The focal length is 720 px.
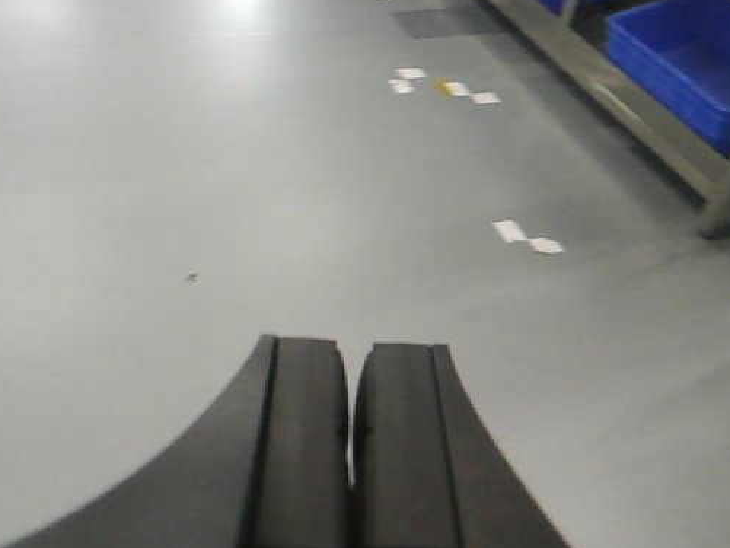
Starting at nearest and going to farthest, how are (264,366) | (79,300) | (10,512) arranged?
(264,366) → (10,512) → (79,300)

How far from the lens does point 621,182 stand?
1841 millimetres

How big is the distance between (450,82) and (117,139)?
96.2 centimetres

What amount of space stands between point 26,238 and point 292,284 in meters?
0.537

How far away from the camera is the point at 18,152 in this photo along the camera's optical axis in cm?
159.4

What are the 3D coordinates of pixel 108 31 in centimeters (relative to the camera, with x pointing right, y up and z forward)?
(-73.8, 69.9, 201.8)

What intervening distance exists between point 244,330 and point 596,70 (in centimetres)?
123.3

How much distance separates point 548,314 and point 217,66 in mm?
1129

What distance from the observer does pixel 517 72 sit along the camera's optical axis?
2178 millimetres

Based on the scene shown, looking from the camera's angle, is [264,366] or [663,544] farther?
[663,544]

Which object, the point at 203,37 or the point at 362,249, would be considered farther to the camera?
the point at 203,37

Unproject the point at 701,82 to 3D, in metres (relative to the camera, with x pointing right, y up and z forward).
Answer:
(0.856, 0.490, 1.856)

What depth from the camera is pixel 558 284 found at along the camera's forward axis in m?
1.552

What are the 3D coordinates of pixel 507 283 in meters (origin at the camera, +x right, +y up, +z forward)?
(0.300, -0.019, 1.529)

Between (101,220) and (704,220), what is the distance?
1.354 metres

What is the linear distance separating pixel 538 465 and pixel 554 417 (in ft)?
0.349

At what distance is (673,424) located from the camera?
1.338 m

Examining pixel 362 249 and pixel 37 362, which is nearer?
pixel 37 362

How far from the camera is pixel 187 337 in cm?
130.3

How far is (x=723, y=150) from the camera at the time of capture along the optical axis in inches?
65.42

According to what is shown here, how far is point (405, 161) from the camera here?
70.04 inches

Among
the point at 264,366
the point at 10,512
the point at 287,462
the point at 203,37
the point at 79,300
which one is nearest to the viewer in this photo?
the point at 287,462

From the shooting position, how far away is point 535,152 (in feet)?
6.198
